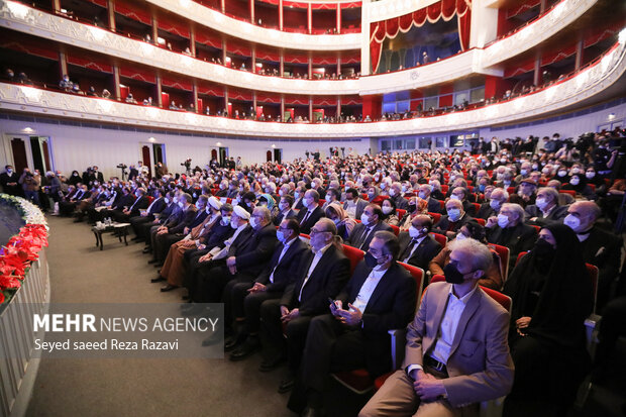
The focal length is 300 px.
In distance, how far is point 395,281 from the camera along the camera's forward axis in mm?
2004

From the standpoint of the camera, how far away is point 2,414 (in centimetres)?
171

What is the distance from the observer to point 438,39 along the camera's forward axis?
20.6m

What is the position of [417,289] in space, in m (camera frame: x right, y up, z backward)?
(0.76, -0.58, -2.16)

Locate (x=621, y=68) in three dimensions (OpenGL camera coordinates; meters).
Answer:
(7.30, 3.32, -7.05)

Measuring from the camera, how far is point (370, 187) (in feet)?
19.7

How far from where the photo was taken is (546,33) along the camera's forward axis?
11.5 metres

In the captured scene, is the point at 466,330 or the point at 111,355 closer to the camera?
the point at 466,330

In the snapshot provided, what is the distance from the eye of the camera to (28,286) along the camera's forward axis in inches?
101

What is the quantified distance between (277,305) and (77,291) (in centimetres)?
329

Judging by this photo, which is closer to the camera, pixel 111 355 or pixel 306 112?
pixel 111 355

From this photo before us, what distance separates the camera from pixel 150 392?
2.29 metres

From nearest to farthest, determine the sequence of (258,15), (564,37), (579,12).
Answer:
(579,12), (564,37), (258,15)

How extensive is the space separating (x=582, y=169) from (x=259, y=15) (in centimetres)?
2295

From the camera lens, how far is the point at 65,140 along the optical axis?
1263 centimetres

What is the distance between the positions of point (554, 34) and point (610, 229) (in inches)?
490

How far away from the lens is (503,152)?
10430 mm

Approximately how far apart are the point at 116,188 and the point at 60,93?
211 inches

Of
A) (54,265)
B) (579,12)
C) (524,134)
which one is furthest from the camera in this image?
(524,134)

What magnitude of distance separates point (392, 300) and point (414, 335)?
0.26m

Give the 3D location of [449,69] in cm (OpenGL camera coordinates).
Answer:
(782, 796, -1702)

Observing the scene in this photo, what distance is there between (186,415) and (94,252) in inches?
200

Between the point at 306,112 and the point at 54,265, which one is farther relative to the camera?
the point at 306,112
